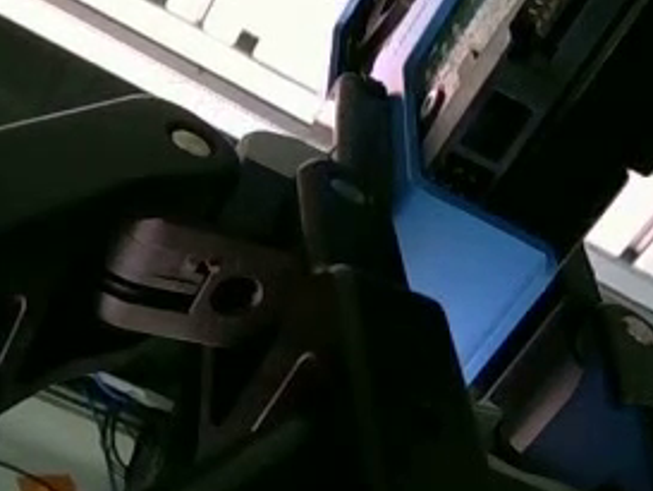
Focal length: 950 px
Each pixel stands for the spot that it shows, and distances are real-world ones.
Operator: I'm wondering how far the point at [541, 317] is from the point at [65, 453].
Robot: approx. 141.5 centimeters
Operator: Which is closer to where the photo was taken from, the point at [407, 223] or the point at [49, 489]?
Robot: the point at [407, 223]
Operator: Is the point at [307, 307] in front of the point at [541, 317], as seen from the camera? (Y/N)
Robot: Y
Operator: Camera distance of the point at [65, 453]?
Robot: approx. 145.2 centimeters
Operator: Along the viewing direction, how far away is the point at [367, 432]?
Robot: approx. 7.9 centimeters
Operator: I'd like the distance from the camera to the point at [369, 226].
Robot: approx. 11.3 centimeters
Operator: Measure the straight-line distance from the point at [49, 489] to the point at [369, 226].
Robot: approx. 149.2 centimeters
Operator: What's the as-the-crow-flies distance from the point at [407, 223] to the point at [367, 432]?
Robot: approx. 5.5 centimeters
